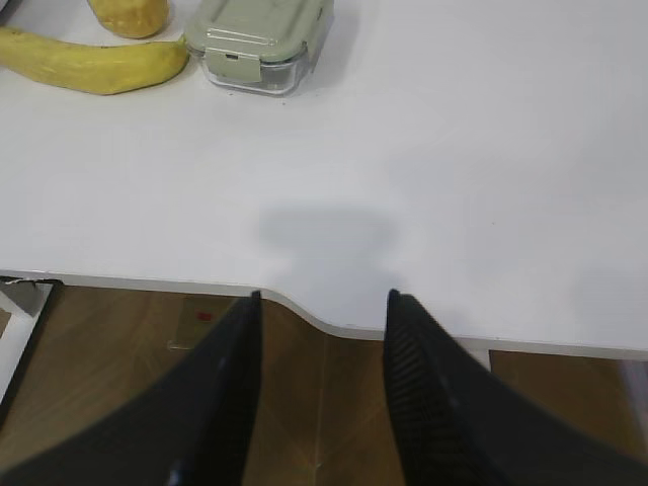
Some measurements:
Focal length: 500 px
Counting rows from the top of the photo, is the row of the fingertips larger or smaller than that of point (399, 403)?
smaller
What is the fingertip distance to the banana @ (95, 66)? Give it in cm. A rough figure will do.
39
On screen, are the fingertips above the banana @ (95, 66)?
no
